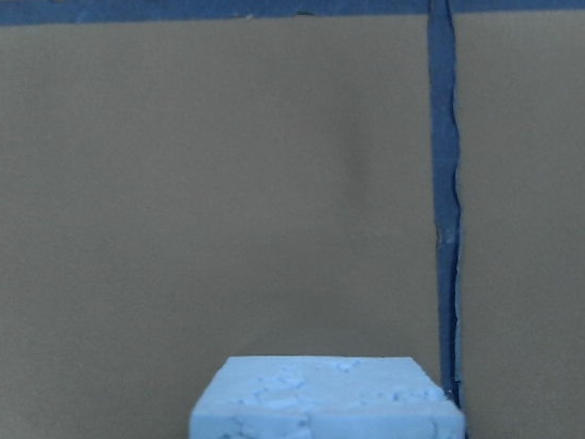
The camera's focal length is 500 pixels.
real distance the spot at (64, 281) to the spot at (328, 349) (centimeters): 10
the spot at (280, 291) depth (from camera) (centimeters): 17
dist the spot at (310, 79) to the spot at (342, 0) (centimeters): 3
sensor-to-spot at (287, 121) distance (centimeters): 18
